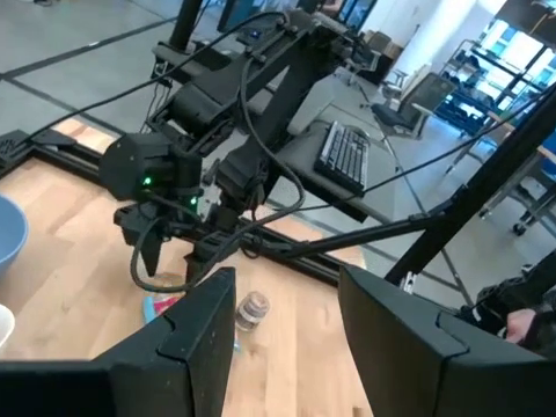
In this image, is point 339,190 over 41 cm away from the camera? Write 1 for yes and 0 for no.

1

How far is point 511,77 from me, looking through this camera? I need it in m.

Along the camera's viewing axis, point 511,77 is 4.594 m out.

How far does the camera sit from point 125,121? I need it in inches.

In camera coordinates, point 125,121 has a depth of 101.0 in.

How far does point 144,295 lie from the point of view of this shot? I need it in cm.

Measured from the camera, point 144,295 is 53.0 cm away.

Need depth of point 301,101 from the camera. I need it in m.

The distance from the camera to point 301,101 is 0.614 m.

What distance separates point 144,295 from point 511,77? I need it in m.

The direct distance between point 144,295 and point 511,77 works out to 5.271 m.

